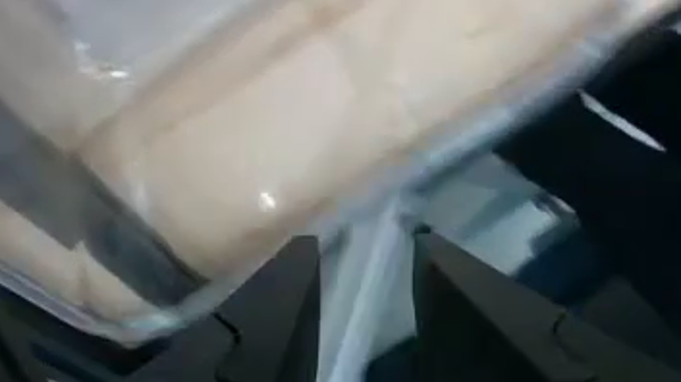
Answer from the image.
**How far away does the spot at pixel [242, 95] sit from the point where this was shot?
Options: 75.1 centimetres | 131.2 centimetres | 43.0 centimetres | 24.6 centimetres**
24.6 centimetres

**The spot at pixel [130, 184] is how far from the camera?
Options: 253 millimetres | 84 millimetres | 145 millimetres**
253 millimetres

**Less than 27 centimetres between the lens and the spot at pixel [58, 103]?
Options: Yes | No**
Yes

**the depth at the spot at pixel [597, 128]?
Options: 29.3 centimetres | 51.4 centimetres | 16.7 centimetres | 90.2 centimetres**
90.2 centimetres

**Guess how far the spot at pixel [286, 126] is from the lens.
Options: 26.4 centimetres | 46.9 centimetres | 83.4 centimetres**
26.4 centimetres

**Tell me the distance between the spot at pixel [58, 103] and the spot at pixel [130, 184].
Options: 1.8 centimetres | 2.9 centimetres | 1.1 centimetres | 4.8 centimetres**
4.8 centimetres

